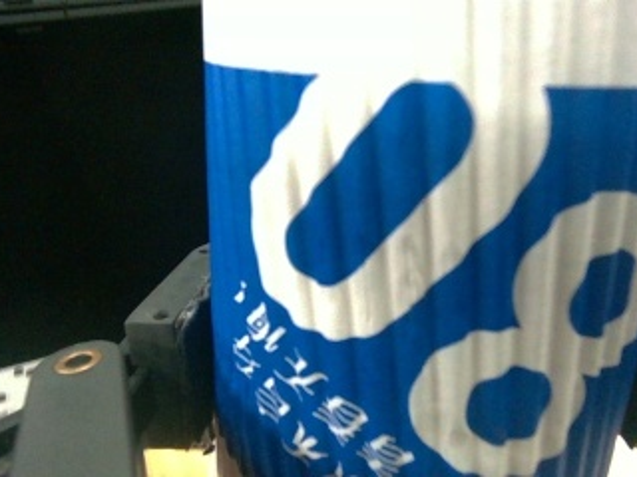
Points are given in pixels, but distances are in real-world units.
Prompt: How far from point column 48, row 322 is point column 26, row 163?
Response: Best guess: 37.3 centimetres.

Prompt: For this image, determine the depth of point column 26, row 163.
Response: The camera is 97.6 centimetres from point column 26, row 163.

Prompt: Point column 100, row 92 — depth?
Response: It's 101.5 centimetres away.

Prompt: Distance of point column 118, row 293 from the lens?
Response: Estimated at 115.4 centimetres.

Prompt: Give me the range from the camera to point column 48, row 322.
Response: Roughly 107.5 centimetres from the viewpoint.

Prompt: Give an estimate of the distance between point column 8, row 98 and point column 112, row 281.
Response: Straight line: 45.7 centimetres.

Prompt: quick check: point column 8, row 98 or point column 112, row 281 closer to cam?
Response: Going with point column 8, row 98.

